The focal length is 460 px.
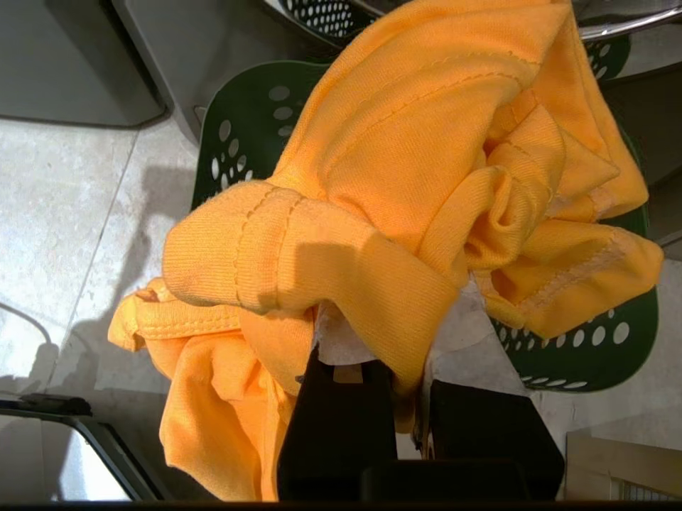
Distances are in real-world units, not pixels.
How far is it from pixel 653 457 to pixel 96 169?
0.806 metres

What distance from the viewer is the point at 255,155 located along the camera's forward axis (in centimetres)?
49.8

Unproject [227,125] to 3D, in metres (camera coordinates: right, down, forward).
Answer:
(-0.105, -0.121, 0.434)

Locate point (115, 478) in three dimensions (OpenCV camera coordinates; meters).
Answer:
(-0.181, 0.179, 0.374)

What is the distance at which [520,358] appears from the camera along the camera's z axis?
0.513m

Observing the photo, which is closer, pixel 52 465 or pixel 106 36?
pixel 52 465

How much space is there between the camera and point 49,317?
65.1cm

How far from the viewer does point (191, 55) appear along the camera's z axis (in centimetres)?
49.1

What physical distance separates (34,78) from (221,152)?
37.1cm

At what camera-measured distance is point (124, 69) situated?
0.616 meters

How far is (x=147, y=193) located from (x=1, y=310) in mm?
253

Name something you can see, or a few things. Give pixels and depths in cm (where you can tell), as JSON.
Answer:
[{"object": "bunched orange garment", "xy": [394, 128]}, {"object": "green perforated laundry basket", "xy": [252, 121], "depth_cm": 46.3}]

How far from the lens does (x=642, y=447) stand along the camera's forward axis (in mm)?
469

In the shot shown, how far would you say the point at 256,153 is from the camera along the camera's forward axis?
19.64 inches

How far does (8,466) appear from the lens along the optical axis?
37.5 centimetres

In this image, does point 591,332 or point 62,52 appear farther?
point 62,52

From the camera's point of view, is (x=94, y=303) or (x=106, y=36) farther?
(x=94, y=303)

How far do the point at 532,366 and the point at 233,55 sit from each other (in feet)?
1.472
